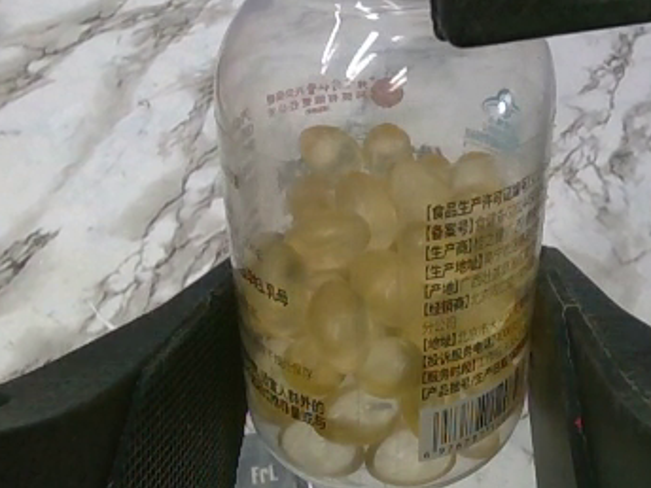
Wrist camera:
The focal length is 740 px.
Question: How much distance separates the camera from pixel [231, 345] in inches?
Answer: 4.9

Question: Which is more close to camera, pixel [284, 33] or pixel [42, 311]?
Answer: pixel [284, 33]

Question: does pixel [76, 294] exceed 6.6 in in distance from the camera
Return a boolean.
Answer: True

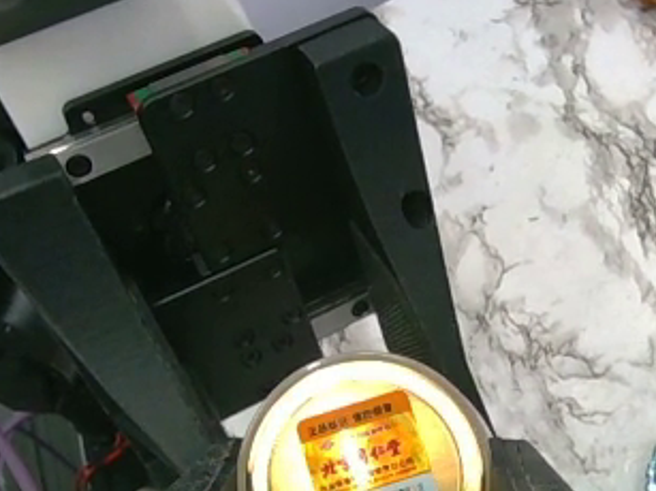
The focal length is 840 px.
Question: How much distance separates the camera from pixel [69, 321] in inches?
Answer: 7.5

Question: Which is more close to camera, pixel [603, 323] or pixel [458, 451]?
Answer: pixel [458, 451]

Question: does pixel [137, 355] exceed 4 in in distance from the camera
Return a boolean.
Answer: True

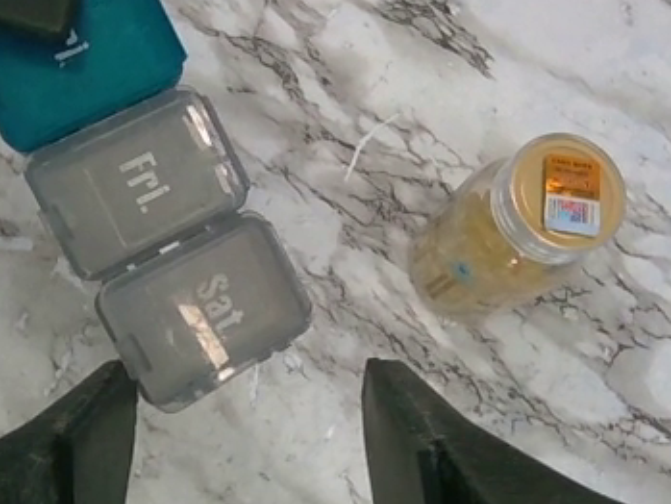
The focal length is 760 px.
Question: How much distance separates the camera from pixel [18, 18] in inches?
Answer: 5.3

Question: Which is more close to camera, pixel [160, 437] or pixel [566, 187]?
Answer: pixel [566, 187]

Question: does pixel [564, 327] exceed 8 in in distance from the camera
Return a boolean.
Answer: True

